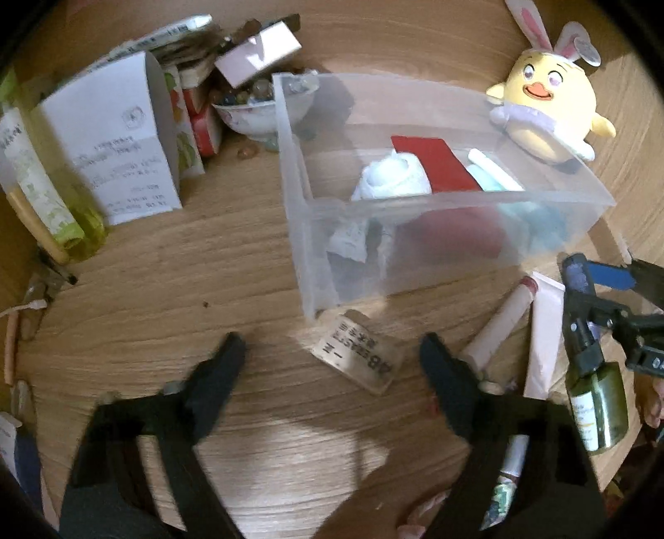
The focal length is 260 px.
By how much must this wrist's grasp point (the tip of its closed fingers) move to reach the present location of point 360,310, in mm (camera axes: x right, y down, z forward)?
(16, -12, 6)

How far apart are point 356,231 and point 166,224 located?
0.555 feet

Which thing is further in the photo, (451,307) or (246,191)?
(246,191)

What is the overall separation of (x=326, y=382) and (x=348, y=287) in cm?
4.8

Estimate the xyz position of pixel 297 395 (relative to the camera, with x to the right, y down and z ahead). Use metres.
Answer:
(-0.016, 0.061, 0.111)

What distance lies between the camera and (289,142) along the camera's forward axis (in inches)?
3.40

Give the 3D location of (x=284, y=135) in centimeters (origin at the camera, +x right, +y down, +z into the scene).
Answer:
(-1.8, -5.2, 9.0)

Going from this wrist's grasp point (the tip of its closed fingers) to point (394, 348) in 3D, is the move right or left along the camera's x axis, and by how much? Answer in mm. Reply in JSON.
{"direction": "right", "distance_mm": 31}

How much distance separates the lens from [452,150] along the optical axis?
237 millimetres

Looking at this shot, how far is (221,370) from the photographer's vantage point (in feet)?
0.269

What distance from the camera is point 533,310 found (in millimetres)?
128

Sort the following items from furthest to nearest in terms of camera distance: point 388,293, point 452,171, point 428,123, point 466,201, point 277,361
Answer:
point 428,123
point 452,171
point 388,293
point 277,361
point 466,201

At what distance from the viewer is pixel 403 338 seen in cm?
12.8

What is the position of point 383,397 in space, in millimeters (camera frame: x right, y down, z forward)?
(25, 63, 110)

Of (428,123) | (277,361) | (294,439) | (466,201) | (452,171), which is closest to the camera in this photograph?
(466,201)

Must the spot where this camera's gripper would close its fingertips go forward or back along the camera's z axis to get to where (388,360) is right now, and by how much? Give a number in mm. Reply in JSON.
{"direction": "back", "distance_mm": 19}

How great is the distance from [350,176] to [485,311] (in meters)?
0.146

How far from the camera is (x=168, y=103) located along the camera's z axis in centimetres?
13.6

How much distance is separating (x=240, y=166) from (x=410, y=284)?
0.179 m

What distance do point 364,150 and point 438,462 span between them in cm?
24.7

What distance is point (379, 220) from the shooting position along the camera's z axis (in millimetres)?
76

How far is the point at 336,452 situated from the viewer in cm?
9.5

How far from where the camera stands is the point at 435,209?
7.7cm

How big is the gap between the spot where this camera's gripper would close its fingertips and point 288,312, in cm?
2.6

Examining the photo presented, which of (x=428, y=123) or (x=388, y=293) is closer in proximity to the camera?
(x=388, y=293)

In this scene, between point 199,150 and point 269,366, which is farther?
point 199,150
